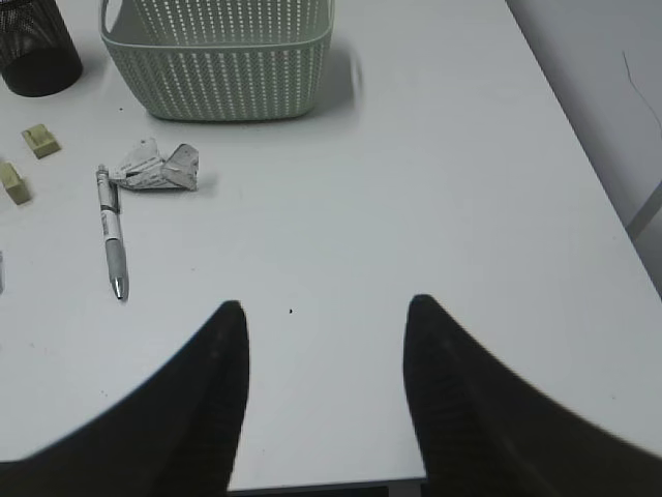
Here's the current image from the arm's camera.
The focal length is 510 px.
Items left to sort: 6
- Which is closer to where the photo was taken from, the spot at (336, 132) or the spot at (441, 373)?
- The spot at (441, 373) is nearer the lens.
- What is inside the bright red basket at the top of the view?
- The basket is grey-green, not red.
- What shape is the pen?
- The pen is long, thin and straight.
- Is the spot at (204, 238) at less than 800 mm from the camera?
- yes
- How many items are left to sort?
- 6 items
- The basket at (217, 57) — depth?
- Looks like 432 mm.
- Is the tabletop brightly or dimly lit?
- The tabletop is brightly and evenly lit.
